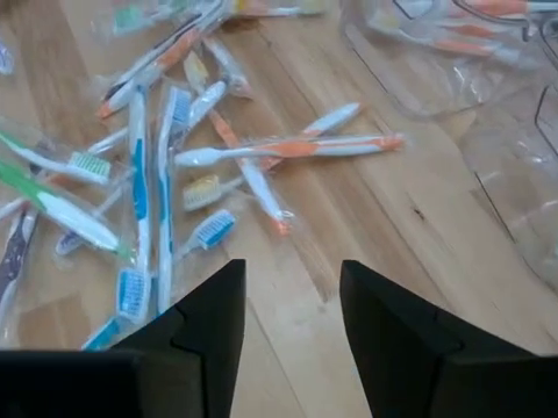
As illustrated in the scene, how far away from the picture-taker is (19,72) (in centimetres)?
29.9

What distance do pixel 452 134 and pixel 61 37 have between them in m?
0.356

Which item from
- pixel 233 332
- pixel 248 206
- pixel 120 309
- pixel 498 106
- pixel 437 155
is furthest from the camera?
pixel 498 106

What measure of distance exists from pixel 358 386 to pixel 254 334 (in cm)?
6.9

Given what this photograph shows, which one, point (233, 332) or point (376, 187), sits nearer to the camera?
point (233, 332)

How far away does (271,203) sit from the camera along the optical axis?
26.3 cm

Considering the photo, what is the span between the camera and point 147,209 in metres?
0.238

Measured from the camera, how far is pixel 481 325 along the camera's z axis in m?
0.258

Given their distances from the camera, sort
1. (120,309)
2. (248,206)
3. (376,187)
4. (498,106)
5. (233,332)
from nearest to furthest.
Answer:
(233,332) < (120,309) < (248,206) < (376,187) < (498,106)

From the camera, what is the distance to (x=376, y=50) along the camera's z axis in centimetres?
37.4

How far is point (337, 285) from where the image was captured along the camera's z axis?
0.255 meters

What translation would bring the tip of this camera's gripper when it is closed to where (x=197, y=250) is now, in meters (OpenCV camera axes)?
(-0.059, 0.008, 0.138)

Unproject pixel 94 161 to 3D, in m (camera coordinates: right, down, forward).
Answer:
(-0.118, -0.030, 0.234)

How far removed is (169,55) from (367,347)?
31.0 cm

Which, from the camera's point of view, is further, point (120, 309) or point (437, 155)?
point (437, 155)

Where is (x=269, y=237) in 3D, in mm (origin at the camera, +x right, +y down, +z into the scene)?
(-7, 20, 264)

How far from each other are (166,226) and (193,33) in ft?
0.634

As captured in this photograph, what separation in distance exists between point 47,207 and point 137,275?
7.4 cm

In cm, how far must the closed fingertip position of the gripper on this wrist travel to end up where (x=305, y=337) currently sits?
14.1

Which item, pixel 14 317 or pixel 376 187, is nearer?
pixel 14 317

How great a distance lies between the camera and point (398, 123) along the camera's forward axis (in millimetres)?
334

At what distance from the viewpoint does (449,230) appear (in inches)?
11.41

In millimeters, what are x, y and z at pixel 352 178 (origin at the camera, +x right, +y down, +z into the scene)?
(57, -24, 299)

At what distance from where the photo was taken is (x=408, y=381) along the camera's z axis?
6.9 cm

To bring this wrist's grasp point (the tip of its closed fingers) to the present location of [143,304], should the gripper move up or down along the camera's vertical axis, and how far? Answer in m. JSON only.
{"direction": "down", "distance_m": 0.034}

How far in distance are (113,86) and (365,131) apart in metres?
0.214

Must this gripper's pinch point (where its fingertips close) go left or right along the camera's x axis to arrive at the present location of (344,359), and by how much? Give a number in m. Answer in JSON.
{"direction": "right", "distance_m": 0.036}
